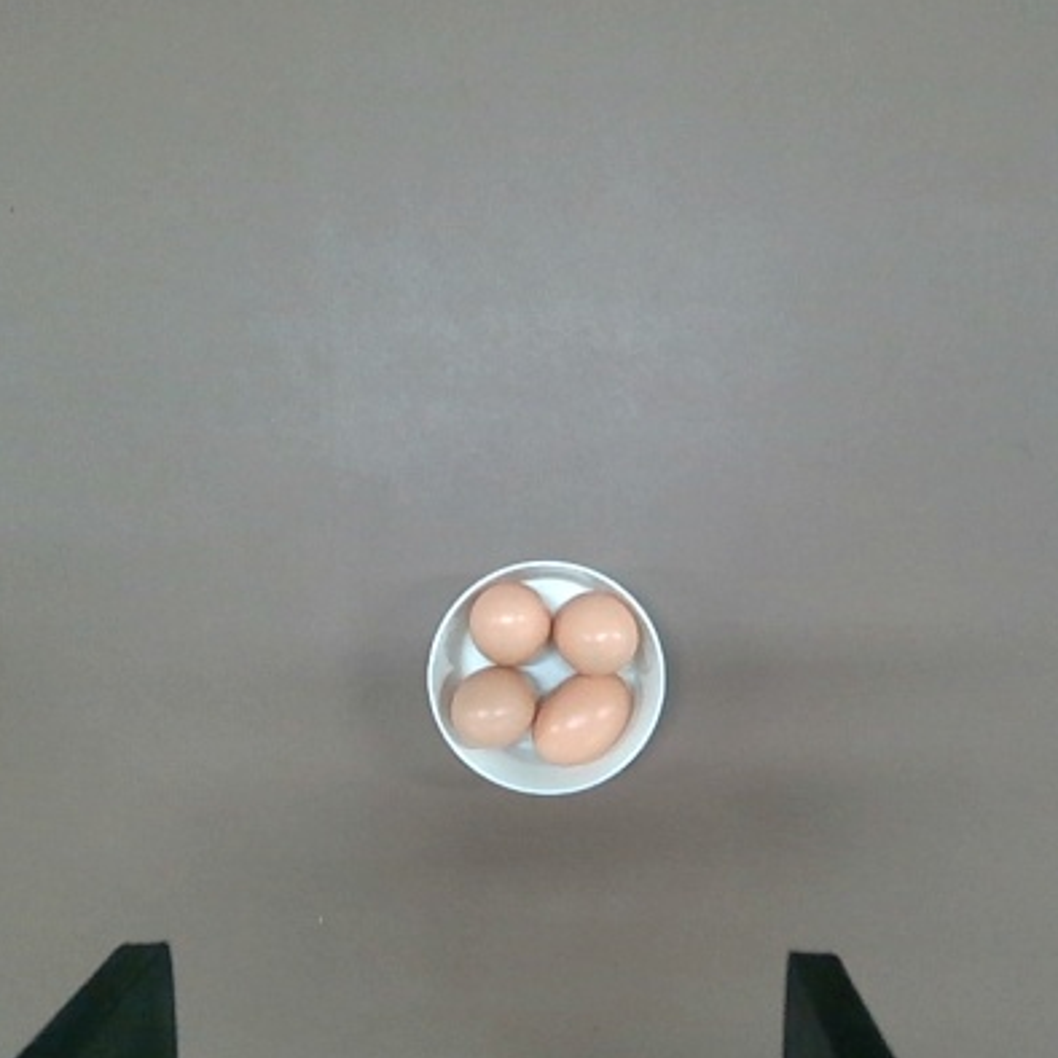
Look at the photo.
Of the two objects, the bowl seen at <511, 766> and the egg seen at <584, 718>, the one that is longer in reality is the bowl.
camera-frame move from the egg seen at <584, 718> to the bowl seen at <511, 766>: 3.7 centimetres to the left, 2.6 centimetres down and 1.5 centimetres forward
